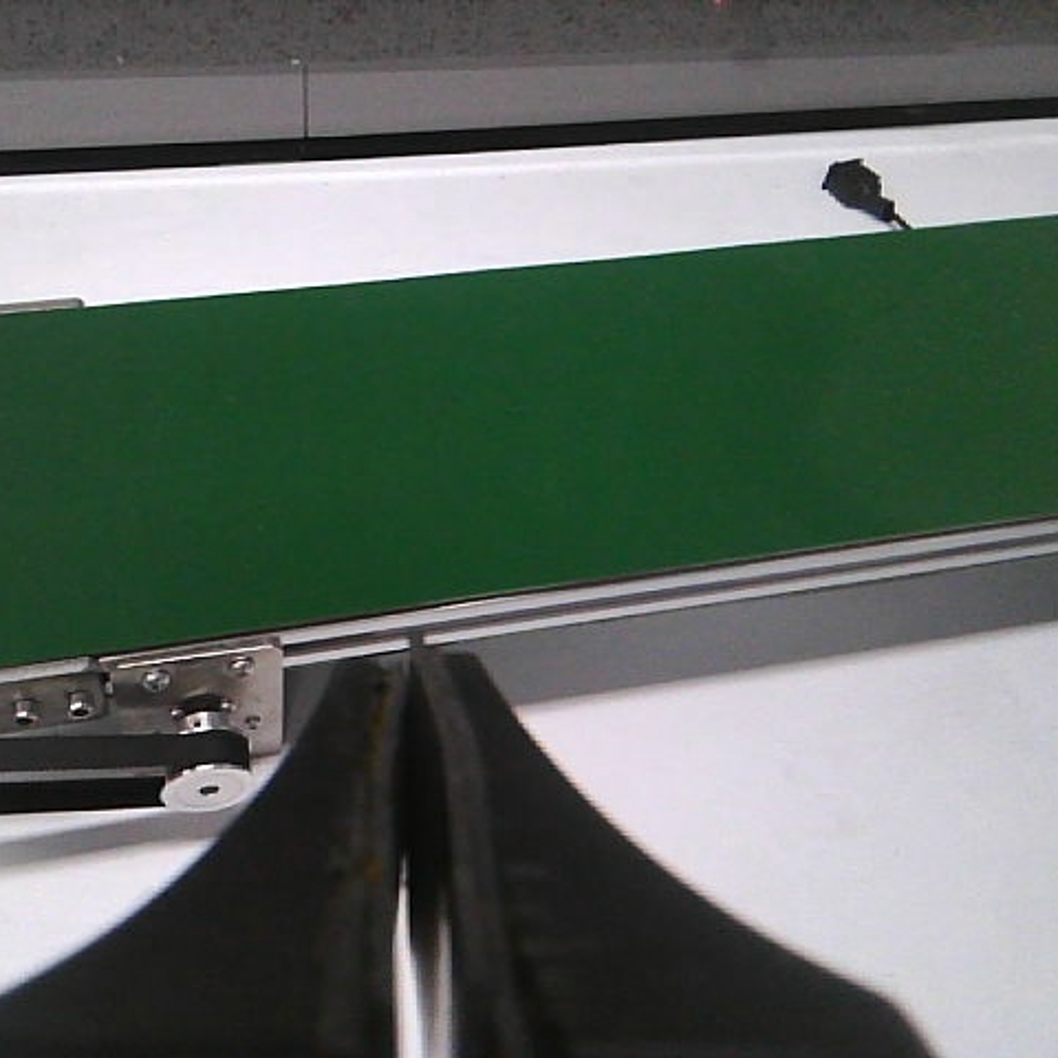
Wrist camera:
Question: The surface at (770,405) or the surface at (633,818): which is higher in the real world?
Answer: surface at (770,405)

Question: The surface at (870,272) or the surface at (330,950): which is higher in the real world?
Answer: surface at (330,950)

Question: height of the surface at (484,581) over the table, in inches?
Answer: 2.8

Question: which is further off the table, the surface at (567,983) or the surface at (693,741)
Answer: surface at (567,983)

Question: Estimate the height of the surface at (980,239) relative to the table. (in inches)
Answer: 2.7

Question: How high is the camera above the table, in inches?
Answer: 13.5

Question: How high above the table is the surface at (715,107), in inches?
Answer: 0.6

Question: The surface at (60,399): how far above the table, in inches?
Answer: 2.7

